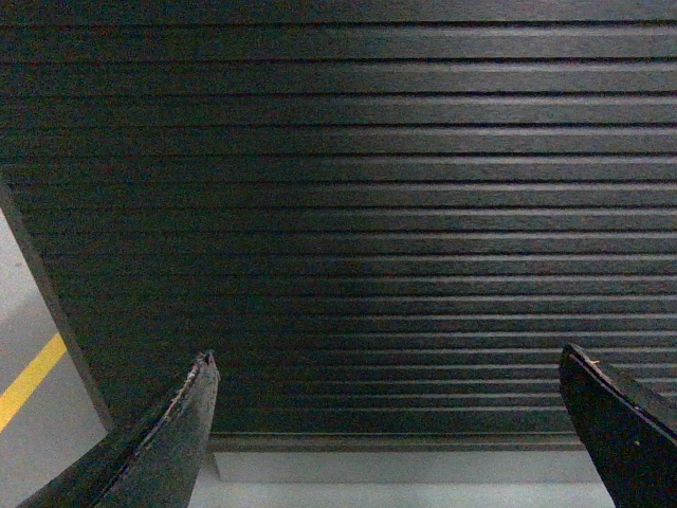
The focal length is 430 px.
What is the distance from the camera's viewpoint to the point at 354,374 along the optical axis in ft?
1.47

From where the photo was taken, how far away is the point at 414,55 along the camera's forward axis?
29.5 centimetres

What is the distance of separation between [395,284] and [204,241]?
17.3cm

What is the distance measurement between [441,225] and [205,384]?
0.29 metres

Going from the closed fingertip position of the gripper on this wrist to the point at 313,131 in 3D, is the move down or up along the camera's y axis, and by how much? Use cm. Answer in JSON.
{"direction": "up", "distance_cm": 12.1}

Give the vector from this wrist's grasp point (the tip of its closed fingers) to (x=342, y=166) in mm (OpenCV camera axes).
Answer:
(-14, -98, 234)

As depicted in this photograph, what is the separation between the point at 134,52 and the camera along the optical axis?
11.62 inches

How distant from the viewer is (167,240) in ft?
1.21

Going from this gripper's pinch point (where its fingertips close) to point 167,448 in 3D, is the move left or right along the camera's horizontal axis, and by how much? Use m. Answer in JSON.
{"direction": "left", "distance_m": 0.042}

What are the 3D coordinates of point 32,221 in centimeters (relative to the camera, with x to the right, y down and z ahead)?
(-27.3, -3.4, 36.0)

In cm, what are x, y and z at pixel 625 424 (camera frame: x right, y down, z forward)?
(5.1, 3.0, 7.7)

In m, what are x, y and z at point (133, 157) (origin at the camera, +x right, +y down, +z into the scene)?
(-0.170, -0.083, 0.332)

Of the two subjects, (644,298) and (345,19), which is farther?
(644,298)

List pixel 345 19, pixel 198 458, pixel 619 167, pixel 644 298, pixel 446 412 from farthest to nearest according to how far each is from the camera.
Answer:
1. pixel 446 412
2. pixel 644 298
3. pixel 619 167
4. pixel 345 19
5. pixel 198 458

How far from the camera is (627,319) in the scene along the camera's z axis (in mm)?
412

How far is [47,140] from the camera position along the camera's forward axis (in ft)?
1.06

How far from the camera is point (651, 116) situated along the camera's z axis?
310 millimetres

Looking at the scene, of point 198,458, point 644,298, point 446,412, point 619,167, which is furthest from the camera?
point 446,412

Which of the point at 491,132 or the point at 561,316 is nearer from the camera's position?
the point at 491,132

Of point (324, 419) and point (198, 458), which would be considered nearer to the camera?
point (198, 458)

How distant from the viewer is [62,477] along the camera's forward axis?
0.216ft

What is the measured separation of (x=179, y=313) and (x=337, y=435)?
236 millimetres

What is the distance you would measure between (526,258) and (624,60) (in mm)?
164

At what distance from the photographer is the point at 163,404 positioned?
80mm

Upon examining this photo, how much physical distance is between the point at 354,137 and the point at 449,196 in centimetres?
9.1

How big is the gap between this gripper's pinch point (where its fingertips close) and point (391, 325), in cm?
31.8

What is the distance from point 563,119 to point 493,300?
6.60 inches
